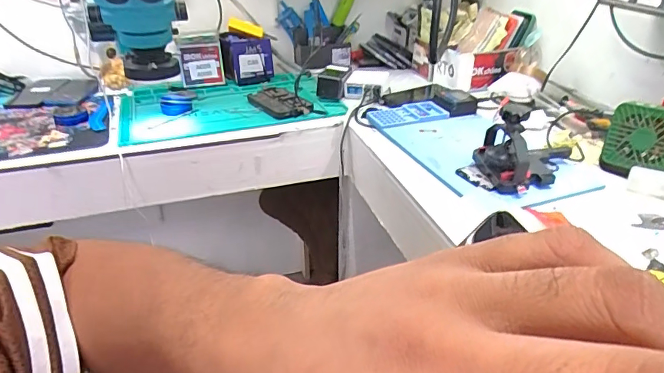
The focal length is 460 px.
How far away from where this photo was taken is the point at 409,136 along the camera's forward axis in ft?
2.82

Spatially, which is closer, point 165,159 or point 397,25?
point 165,159

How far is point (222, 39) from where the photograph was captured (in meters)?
0.96

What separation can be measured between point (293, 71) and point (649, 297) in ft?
3.63

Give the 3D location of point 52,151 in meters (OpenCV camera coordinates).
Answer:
(-0.451, -0.056, 0.750)

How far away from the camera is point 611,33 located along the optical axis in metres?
0.80

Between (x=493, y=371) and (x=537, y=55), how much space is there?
1.02 meters

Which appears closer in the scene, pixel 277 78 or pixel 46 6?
pixel 46 6

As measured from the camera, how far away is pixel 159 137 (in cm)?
80.9

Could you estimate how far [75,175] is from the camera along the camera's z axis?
75.1cm

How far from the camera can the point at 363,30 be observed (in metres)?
1.27

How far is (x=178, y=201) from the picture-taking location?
855 millimetres

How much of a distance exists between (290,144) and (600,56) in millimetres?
595

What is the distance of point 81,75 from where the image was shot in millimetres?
962

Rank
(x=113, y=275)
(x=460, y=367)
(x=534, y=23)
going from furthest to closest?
(x=534, y=23) → (x=113, y=275) → (x=460, y=367)

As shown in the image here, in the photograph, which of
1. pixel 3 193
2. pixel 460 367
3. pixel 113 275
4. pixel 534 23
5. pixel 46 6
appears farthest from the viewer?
pixel 534 23

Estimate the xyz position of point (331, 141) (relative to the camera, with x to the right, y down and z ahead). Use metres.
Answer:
(-0.001, -0.089, 0.911)

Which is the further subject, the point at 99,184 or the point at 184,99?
the point at 184,99

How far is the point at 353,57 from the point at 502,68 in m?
0.42

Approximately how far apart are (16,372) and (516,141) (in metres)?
0.62

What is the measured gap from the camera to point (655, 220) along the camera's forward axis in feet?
1.97

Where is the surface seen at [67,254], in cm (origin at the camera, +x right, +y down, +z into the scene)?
(-16.4, 4.2, 28.8)

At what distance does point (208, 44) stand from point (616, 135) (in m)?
0.75
